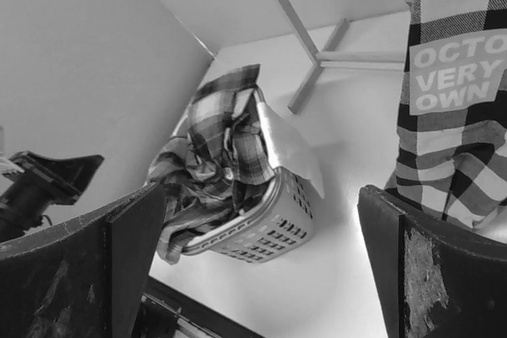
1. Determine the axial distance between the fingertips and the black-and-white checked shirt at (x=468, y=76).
Approximately 107 mm
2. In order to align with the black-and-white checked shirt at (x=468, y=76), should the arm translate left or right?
Right
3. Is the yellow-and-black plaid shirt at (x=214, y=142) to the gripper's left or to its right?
Left
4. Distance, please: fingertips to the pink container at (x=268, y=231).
Approximately 342 mm
